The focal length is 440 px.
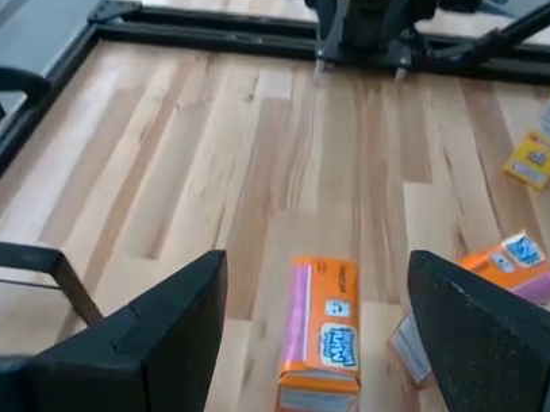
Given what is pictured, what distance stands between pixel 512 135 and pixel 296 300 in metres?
0.412

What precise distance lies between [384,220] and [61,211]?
1.023ft

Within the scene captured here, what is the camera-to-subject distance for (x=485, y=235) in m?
0.419

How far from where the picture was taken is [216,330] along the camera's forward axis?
0.095m

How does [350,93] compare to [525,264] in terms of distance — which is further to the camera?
[350,93]

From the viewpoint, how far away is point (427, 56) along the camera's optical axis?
57.1 centimetres

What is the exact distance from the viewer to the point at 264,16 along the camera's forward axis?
635mm

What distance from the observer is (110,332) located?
0.216ft

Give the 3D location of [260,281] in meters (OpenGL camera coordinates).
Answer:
(-0.013, -0.065, -0.382)

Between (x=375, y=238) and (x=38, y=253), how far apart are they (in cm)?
30.0

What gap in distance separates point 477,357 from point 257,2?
27.81 inches

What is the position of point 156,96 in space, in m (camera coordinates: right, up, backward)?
(-0.146, 0.135, -0.538)

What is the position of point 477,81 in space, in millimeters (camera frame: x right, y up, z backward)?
(273, 167, -577)

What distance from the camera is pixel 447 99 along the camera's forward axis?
21.72 inches

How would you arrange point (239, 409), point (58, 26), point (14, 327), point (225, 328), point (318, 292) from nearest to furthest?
point (14, 327), point (318, 292), point (239, 409), point (225, 328), point (58, 26)

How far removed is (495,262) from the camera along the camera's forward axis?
251 mm

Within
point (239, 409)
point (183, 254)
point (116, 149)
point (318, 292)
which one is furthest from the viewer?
point (116, 149)

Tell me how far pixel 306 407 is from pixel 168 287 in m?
0.179

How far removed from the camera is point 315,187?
0.452 m

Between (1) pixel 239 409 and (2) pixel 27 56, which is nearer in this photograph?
(1) pixel 239 409

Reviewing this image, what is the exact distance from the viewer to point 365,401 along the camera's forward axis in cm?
32.2

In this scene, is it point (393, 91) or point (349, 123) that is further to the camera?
point (393, 91)

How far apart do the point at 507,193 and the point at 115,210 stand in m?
0.400
